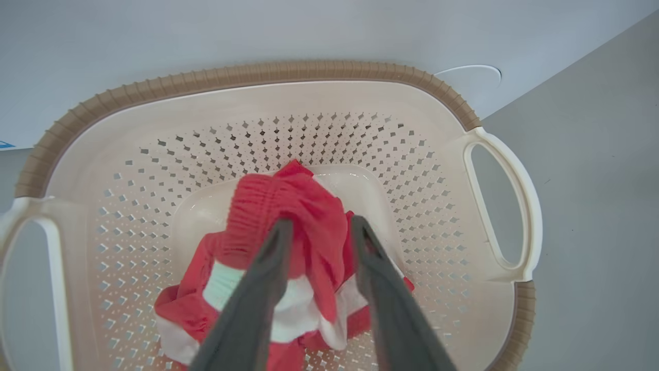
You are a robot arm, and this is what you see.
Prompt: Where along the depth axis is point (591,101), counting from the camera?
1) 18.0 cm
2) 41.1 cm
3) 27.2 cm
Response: 2)

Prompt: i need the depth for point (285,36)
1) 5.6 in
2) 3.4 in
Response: 1)

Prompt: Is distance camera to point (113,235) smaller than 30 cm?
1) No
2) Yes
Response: 2)

